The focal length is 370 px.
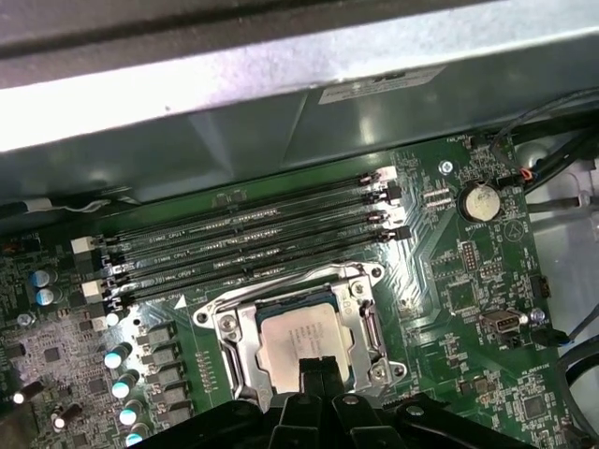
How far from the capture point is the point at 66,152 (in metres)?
0.093

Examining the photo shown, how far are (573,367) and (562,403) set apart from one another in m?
0.023

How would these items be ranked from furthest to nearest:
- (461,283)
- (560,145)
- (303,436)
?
(560,145) > (461,283) > (303,436)

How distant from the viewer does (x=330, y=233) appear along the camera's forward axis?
0.195 meters

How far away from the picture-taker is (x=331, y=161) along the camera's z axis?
0.190m

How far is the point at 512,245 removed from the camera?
0.210 meters

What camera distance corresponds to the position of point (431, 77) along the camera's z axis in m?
0.094

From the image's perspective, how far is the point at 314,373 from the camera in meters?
0.142

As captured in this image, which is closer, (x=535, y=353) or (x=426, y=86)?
(x=426, y=86)

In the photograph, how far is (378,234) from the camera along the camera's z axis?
194mm

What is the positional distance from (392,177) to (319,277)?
0.206 ft

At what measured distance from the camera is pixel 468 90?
4.66 inches

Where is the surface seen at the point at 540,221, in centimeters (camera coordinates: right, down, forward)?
(15.1, -0.4, 22.9)

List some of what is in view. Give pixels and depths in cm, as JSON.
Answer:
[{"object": "cpu cover", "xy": [365, 323], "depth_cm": 19.4}]

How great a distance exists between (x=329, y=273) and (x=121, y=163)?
0.382 feet

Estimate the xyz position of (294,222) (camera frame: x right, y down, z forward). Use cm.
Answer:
(-0.2, -0.3, 19.3)

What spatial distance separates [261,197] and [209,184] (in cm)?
2.7

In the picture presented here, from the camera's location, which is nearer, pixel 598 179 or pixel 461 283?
pixel 461 283
